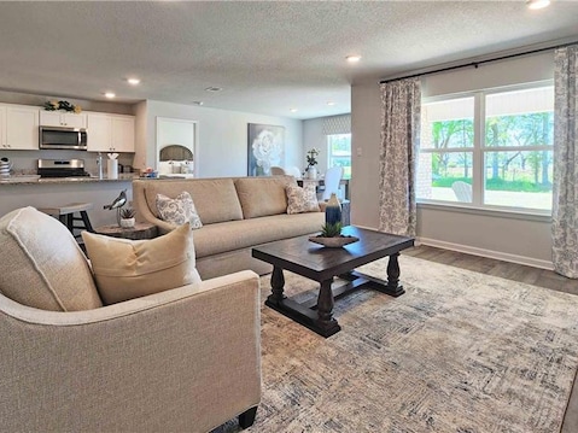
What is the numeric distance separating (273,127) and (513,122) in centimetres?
566

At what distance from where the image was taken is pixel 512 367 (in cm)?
193

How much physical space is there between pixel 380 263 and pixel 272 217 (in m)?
1.26

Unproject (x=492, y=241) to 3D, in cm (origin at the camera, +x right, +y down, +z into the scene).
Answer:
(236, 29, 418)

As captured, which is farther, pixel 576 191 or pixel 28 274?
pixel 576 191

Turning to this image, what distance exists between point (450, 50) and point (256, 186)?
257cm

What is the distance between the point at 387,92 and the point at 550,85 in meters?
1.84

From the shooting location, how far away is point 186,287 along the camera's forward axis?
1.27 m

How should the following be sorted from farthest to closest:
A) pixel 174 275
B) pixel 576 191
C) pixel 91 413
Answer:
pixel 576 191 → pixel 174 275 → pixel 91 413

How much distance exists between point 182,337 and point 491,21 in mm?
3522

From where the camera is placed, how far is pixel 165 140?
283 inches

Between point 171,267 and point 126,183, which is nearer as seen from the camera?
point 171,267

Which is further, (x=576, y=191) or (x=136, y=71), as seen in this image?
(x=136, y=71)

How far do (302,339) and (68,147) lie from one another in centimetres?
617

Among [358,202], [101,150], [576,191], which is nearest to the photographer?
[576,191]

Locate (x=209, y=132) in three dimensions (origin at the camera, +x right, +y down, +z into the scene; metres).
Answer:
(-1.69, -1.79, 7.66)

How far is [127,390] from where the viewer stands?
1.10 metres

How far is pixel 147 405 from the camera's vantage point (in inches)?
44.9

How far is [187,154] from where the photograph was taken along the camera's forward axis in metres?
7.46

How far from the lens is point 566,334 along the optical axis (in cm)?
228

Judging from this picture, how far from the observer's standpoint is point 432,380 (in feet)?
5.93

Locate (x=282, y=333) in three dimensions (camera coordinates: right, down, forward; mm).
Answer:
(-40, 748, 2309)

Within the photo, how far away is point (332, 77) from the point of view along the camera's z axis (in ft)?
16.8
